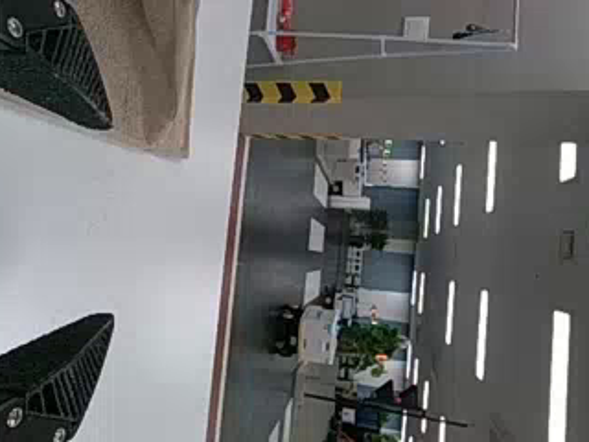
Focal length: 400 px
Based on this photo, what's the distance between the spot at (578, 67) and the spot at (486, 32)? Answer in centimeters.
Straight line: 49.4 cm.
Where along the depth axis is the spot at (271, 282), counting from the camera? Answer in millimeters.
Around 4322 mm.
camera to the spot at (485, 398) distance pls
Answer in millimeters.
Roughly 5593 mm from the viewpoint.
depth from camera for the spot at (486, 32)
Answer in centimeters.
The camera is 184.4 cm from the spot at (486, 32).
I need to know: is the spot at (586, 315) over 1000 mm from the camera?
Yes.
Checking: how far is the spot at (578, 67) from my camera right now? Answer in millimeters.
1949 mm, roughly.
